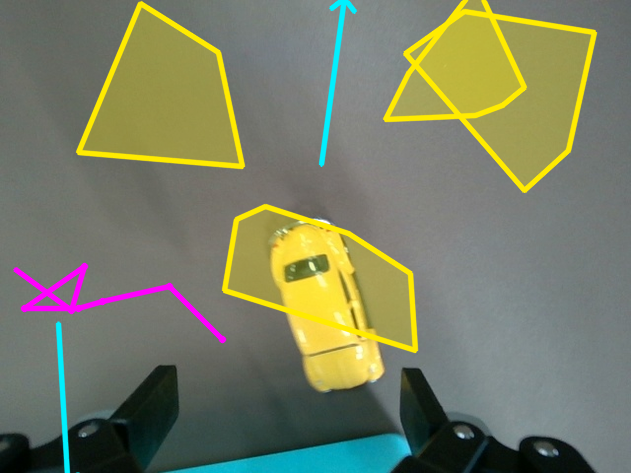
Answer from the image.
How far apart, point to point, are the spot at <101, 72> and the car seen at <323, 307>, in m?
0.196 m.

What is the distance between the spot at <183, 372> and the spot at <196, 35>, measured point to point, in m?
0.219 m.

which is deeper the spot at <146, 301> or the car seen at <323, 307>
The spot at <146, 301>.

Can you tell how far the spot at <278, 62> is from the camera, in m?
0.220 m.

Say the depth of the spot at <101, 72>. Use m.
0.231 m.

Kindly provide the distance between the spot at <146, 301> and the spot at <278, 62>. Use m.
0.177 m.

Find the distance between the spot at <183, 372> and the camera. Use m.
0.267 m.

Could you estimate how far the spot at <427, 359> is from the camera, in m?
0.248 m.

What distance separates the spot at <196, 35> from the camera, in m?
0.222 m.

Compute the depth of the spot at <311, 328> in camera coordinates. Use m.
0.213 m.

